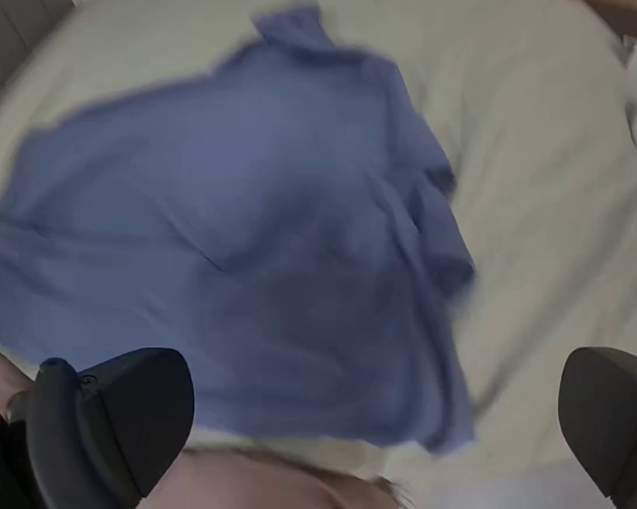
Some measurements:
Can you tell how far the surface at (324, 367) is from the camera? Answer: 21 cm.
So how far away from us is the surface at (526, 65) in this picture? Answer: 27 cm.
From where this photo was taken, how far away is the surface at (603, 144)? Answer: 22 cm.
